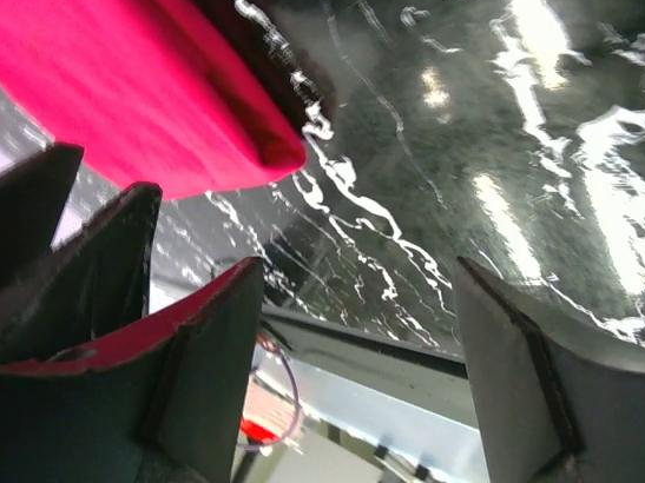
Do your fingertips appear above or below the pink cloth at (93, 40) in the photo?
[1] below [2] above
[1]
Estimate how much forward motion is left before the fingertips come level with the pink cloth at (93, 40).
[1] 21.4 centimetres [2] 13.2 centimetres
[2]
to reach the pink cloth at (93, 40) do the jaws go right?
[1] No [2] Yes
[1]
